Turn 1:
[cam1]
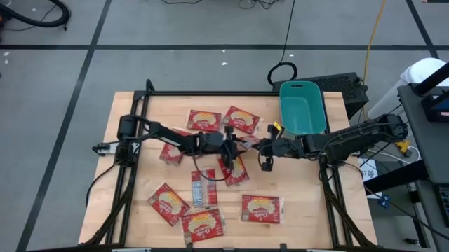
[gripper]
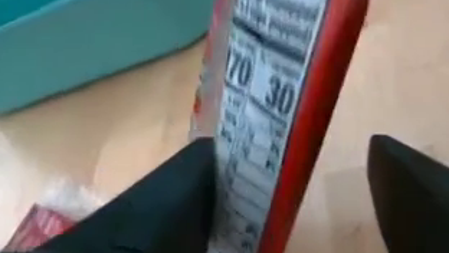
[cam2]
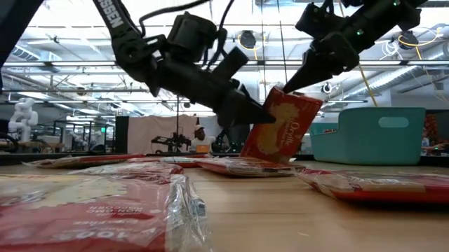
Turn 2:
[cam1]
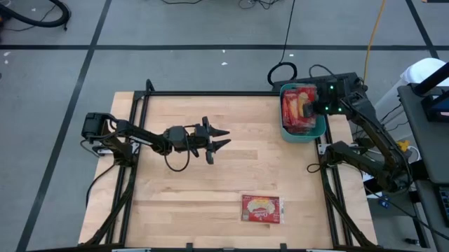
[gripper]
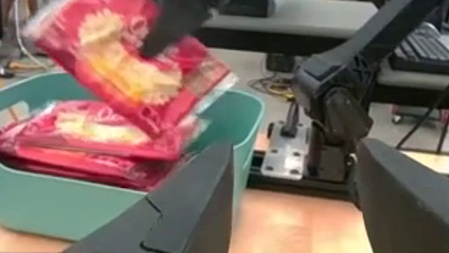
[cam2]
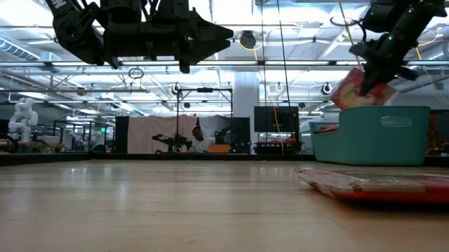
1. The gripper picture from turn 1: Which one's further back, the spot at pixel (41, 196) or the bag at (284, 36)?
I'd go with the spot at pixel (41, 196).
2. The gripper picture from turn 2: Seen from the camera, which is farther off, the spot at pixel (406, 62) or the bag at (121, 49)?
It would be the spot at pixel (406, 62).
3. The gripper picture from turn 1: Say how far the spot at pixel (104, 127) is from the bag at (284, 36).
Looks like 244 mm.
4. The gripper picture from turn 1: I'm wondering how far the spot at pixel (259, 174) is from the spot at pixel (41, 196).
About 239 mm.
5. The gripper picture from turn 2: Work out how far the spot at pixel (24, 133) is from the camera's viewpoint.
I'd say 443 mm.
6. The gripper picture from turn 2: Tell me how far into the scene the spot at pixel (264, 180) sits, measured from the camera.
That's 571 mm.
